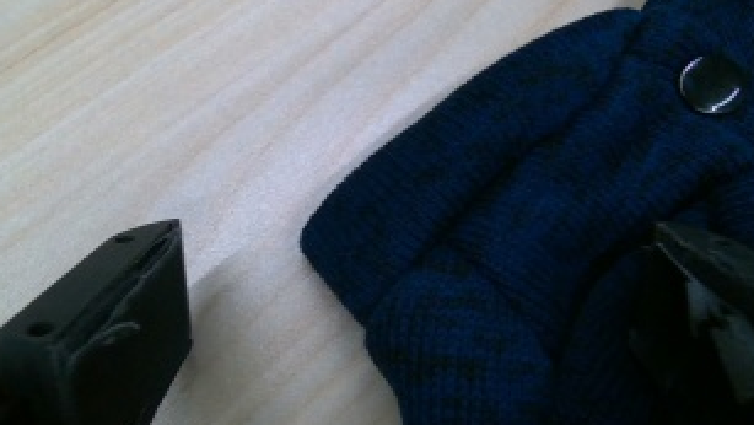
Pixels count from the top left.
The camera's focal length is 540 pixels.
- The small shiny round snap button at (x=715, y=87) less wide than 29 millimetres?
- yes
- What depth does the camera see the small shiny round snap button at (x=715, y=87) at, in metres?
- 0.10 metres
